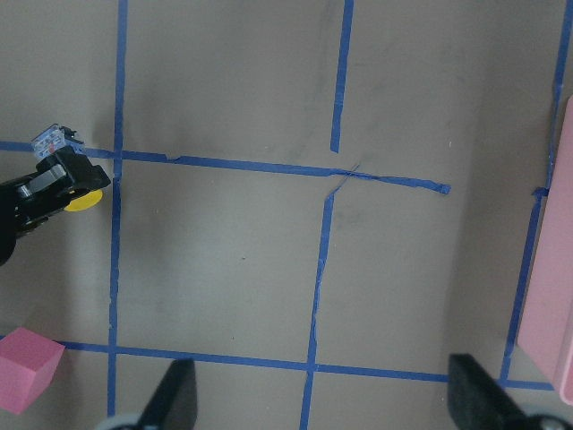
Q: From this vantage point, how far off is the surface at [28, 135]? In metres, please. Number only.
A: 0.468
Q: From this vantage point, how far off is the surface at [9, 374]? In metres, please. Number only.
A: 0.447
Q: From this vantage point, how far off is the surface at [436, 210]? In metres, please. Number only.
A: 0.474
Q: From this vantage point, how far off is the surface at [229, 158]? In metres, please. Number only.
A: 0.468
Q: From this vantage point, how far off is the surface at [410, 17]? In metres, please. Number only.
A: 0.443
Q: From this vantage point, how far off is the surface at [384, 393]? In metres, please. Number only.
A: 0.510
